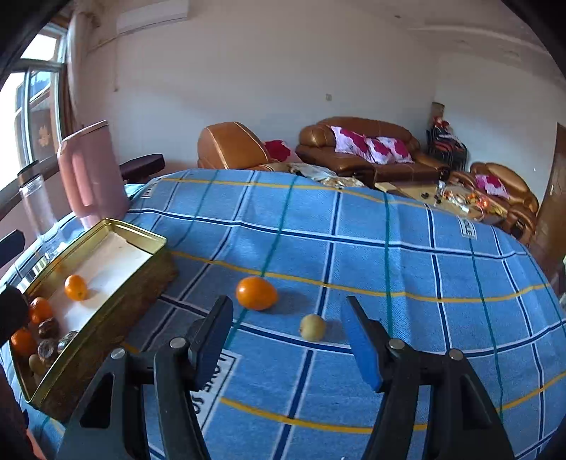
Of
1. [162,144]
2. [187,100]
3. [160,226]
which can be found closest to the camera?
[160,226]

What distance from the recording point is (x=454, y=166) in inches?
102.64

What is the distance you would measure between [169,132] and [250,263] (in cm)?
235.9

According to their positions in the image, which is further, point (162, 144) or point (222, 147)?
point (162, 144)

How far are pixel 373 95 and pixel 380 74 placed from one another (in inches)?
16.15

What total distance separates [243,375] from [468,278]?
31.0 cm

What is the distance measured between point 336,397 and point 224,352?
0.11m

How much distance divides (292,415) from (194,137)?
8.248 feet

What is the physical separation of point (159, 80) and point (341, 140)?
209.2 centimetres

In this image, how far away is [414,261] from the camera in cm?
26.0

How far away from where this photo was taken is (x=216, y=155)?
1193 mm

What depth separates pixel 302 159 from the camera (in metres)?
2.27

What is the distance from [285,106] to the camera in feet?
7.22

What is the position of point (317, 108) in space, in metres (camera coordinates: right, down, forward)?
(0.400, -1.695, 2.327)

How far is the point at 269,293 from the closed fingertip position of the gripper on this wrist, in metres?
0.09

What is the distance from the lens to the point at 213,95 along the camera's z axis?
1838mm

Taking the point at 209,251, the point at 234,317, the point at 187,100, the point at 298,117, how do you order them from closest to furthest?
the point at 234,317 → the point at 209,251 → the point at 187,100 → the point at 298,117

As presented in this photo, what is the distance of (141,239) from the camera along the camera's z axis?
0.27 meters

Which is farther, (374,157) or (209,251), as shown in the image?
(374,157)

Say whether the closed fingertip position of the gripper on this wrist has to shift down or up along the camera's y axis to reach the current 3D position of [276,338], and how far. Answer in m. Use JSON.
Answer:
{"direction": "down", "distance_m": 0.055}

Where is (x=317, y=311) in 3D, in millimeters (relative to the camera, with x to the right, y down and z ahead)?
(33, 71, 220)

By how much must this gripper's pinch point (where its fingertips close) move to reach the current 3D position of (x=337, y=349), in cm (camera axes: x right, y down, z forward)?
(4.8, 6.3, 5.4)

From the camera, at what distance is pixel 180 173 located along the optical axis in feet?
1.32

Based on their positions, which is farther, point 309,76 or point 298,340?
point 309,76

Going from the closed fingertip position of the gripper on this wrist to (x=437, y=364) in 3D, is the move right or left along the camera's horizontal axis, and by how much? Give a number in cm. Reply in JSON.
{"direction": "right", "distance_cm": 5.8}

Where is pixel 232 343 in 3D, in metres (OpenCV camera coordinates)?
(-0.051, 0.095, 0.188)

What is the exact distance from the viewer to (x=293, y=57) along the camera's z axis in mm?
1845
